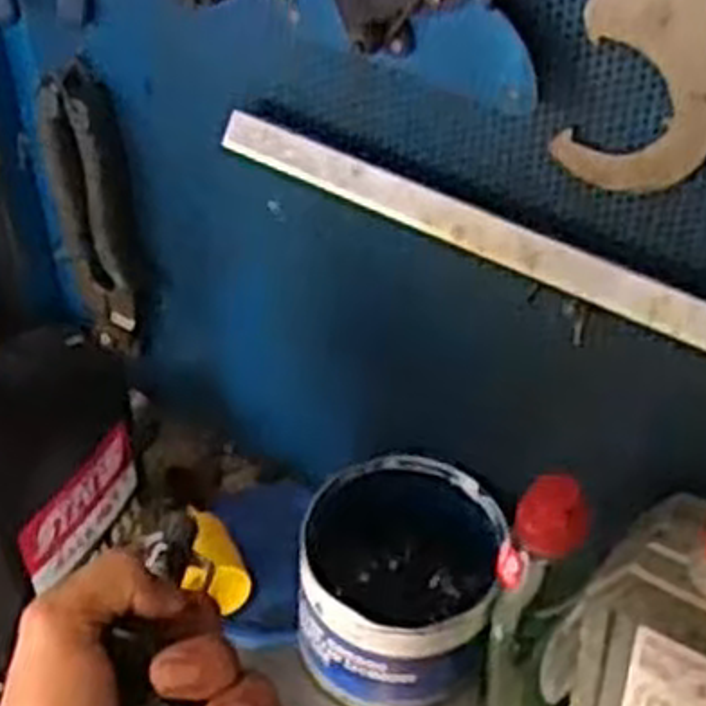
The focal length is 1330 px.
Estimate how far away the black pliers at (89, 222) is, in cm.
73.3
